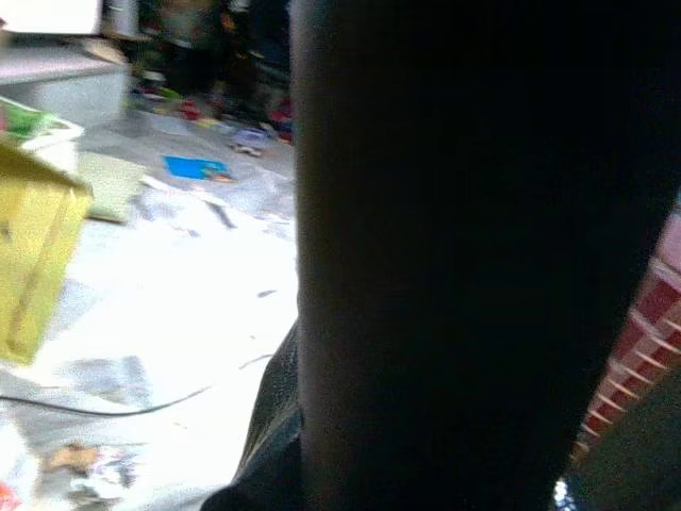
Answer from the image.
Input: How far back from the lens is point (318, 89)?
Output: The camera is 6.2 cm from point (318, 89).
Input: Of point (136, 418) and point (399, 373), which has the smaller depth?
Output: That's point (399, 373).
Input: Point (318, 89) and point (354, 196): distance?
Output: Estimated: 1.6 cm.
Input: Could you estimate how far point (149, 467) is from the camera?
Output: About 83.5 cm.
